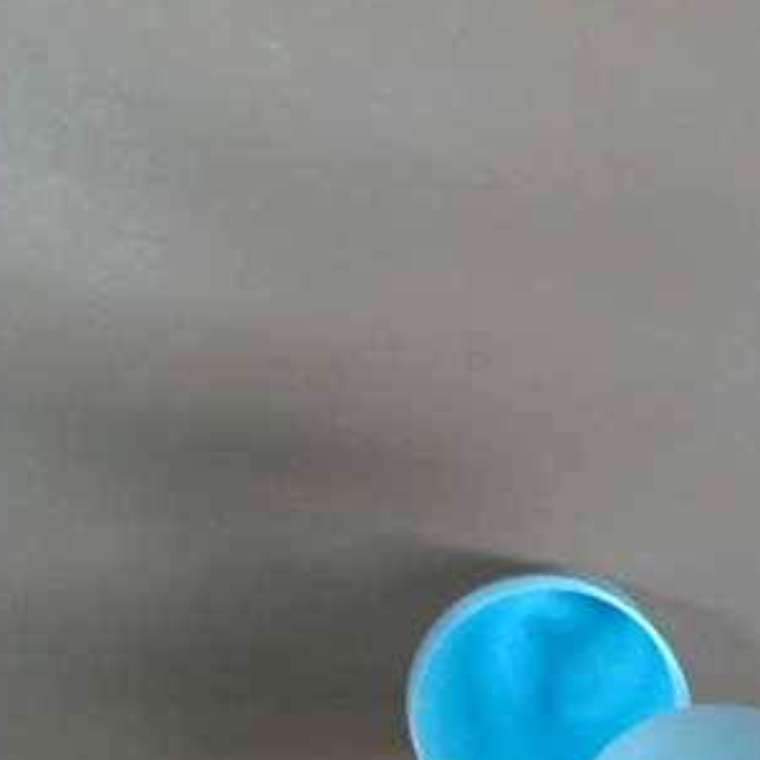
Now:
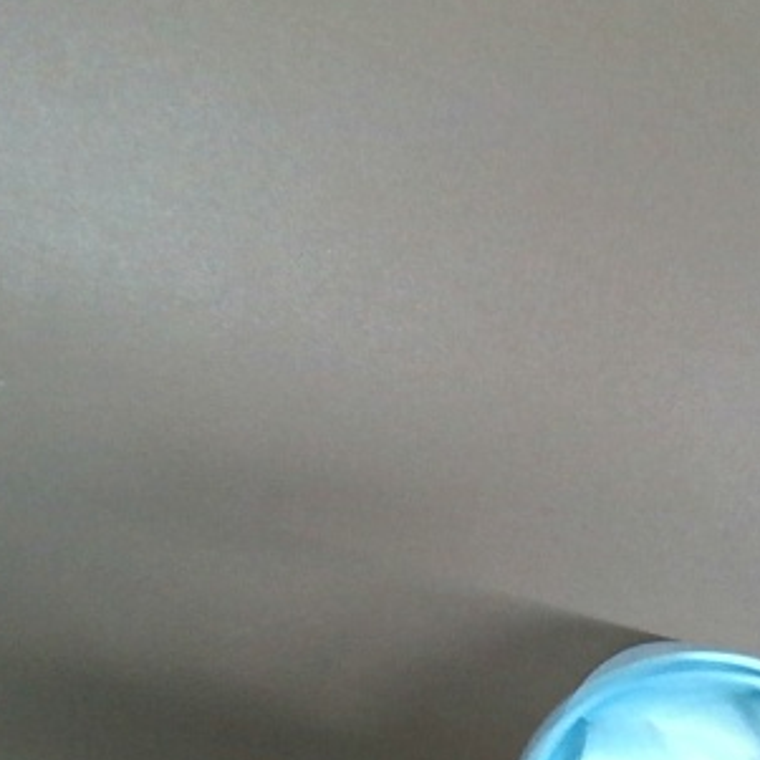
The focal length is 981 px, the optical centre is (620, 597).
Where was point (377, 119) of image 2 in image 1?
[309, 161]
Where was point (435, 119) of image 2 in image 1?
[355, 158]
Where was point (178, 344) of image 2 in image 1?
[169, 353]
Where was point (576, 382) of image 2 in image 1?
[482, 364]
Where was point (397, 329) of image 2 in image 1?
[338, 330]
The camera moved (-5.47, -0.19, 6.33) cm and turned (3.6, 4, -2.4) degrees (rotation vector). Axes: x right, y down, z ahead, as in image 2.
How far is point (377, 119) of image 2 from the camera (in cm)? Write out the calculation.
Same point in image 1: (309, 161)
Lens distortion: small
Corrected for the turn = (309, 161) rotated by (-3.6, -4, 2.4) degrees = (259, 210)
Parallax in x = 259 - 377 = -118 px
Pixels from centre = 259 - 620 = -361 px
Depth = (focal length × move right - pixels from centre × move ahead) / parallax = (981 × (-5.47) - (-361) × 6.33) / (-118) = (-5366.07 - (-2285.13)) / (-118) = -3080.94 / (-118) = 26.1 cm
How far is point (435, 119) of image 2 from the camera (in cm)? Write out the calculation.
Same point in image 1: (355, 158)
Lens distortion: small
Corrected for the turn = (355, 158) rotated by (-3.6, -4, 2.4) degrees = (305, 210)
Parallax in x = 305 - 435 = -130 px
Pixels from centre = 305 - 620 = -315 px
Depth = (focal length × move right - pixels from centre × move ahead) / parallax = (981 × (-5.47) - (-315) × 6.33) / (-130) = (-5366.07 - (-1993.95)) / (-130) = -3372.12 / (-130) = 25.9 cm
